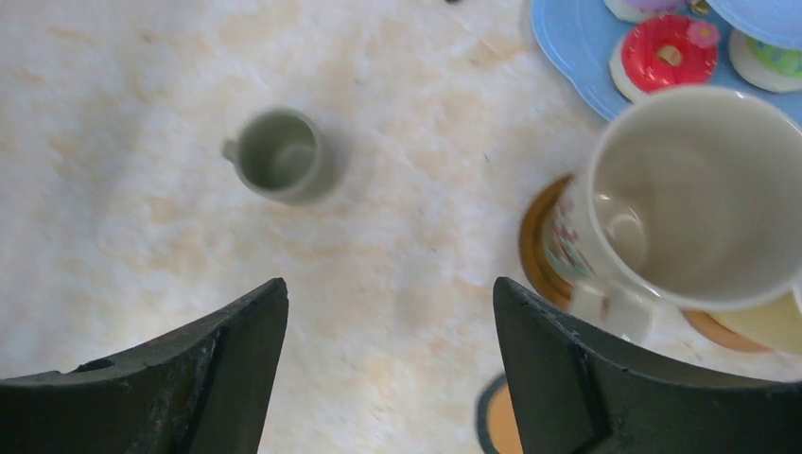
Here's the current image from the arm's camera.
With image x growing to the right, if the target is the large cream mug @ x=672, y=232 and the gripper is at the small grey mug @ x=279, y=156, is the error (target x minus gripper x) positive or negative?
positive
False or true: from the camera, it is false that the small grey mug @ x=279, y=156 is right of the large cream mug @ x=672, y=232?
true
